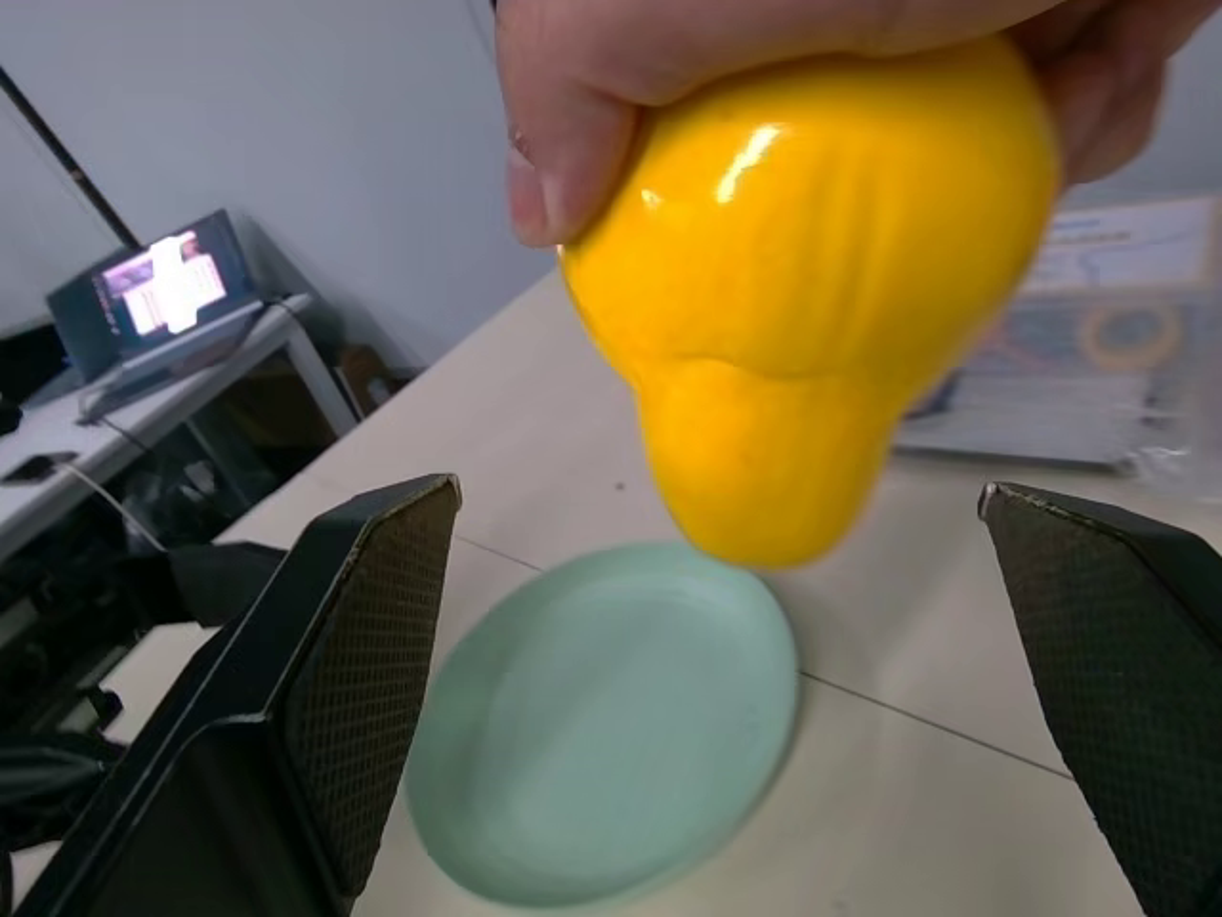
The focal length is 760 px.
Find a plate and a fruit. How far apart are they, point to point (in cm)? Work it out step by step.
Plate: at (604, 726), depth ≈ 34.2 cm
Fruit: at (816, 230), depth ≈ 8.0 cm
Gap across the image ≈ 14.8 cm
Depth gap = 34.2 − 8.0 = 26.2 cm
Distance = √(gap across the image² + depth gap²) = √(14.8² + 26.2²) = 30.1 cm
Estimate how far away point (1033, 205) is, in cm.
8.6
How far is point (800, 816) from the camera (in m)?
0.278
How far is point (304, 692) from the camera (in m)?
0.061
